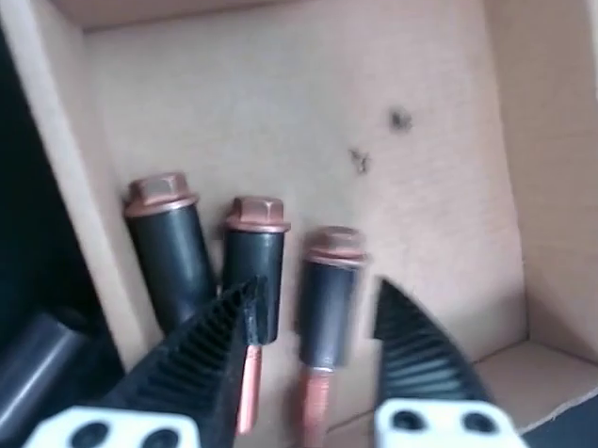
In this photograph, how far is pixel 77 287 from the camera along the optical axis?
0.436ft

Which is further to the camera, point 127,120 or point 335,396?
point 335,396

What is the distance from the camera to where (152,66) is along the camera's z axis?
13.0cm

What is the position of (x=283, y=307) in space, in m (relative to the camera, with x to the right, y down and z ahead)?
(-0.005, 0.030, 0.154)

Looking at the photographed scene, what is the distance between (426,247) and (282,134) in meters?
0.073

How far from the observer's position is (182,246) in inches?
4.86

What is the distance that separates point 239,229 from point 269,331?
0.033 metres

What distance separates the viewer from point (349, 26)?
0.150 metres

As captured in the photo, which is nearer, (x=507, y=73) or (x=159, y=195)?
(x=159, y=195)

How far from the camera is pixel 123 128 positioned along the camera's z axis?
0.129m

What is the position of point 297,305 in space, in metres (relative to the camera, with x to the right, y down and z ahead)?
(-0.001, 0.030, 0.155)

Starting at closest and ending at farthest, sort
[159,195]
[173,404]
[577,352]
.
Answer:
[173,404] < [159,195] < [577,352]

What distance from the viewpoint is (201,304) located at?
127mm

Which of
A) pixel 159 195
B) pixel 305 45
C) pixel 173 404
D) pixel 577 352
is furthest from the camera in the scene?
pixel 577 352

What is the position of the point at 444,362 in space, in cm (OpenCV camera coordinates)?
(3.4, 3.2, 10.1)

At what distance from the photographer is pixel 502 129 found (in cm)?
17.7

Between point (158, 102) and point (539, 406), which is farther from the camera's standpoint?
point (539, 406)

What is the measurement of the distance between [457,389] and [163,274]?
81 millimetres

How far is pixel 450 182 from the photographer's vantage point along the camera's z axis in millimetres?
171

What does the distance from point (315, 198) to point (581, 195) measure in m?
0.096

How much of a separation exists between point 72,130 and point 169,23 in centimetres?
6.0

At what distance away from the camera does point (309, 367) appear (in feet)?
0.502
